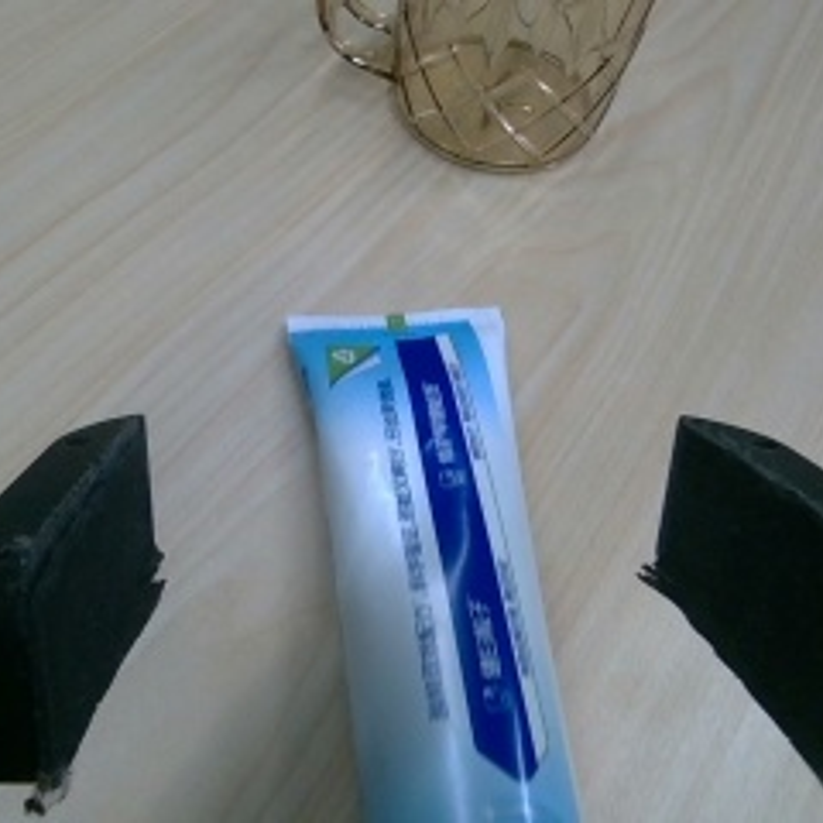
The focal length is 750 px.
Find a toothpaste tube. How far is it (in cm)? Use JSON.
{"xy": [461, 745], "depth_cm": 13.2}
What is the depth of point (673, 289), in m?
0.219
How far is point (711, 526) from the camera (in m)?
0.088
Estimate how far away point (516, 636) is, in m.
0.144
